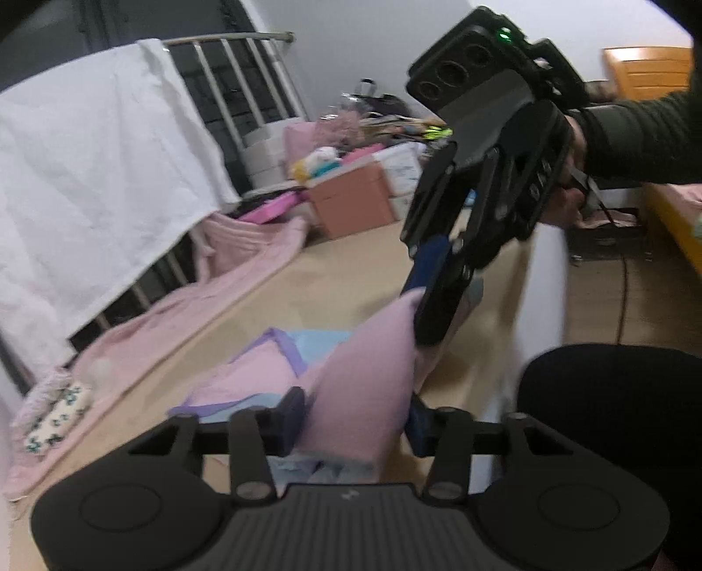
Find the distance between the surface at (x=431, y=206) and the camera. Reply in plain English.
Answer: The depth of the surface at (x=431, y=206) is 195 millimetres.
Find the distance between the surface at (x=256, y=151) and the camera. Reply in plain English.
Answer: The depth of the surface at (x=256, y=151) is 900 millimetres.
Find the distance between the surface at (x=492, y=431) and the camera. Reply in plain English.
Answer: The depth of the surface at (x=492, y=431) is 91 millimetres.
Find the distance between the surface at (x=420, y=286) and the camera. Reply in plain English.
Answer: The depth of the surface at (x=420, y=286) is 168 millimetres.
Find the distance between the surface at (x=252, y=261) and the camera. Reply in plain English.
Answer: The depth of the surface at (x=252, y=261) is 797 millimetres.
Find the distance between the surface at (x=384, y=85) and the camera. Reply in plain English.
Answer: The depth of the surface at (x=384, y=85) is 1032 millimetres.
